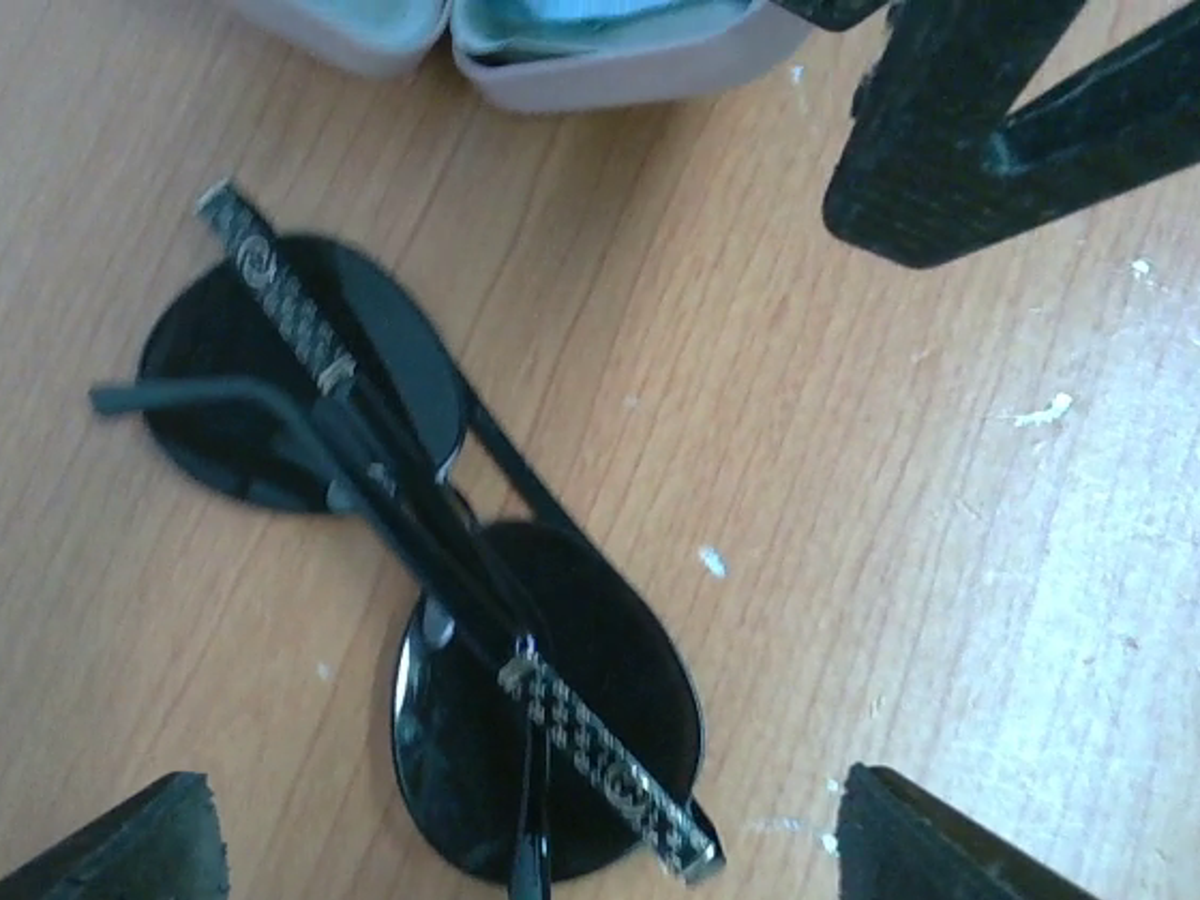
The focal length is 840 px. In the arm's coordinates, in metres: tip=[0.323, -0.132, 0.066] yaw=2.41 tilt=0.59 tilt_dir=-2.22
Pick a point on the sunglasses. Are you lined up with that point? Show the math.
Sunglasses: at (481, 665)
Spot straight below the gripper: (542, 766)
Gap right in the picture ≈ -0.010 m
Gap up in the picture ≈ 0.018 m
Picture right, in the arm's axes = (cos(yaw), sin(yaw)) = (cos(2.41), sin(2.41)) = (-0.744, 0.668)
Picture up, in the arm's axes = (-sin(yaw), cos(yaw)) = (-0.668, -0.744)
Move = gap right × picture right + gap up × picture up = -0.010 × (-0.744, 0.668) + 0.018 × (-0.668, -0.744) = (-0.005, -0.020) m
Goal = tip + move = (0.323, -0.132) + (-0.005, -0.020) = (0.318, -0.152) m
Distance to move = √((-0.005)² + (-0.020)²) = 0.021 m
Lined up (within 0.02 m)? 0.021 ≥ 0.02, so no
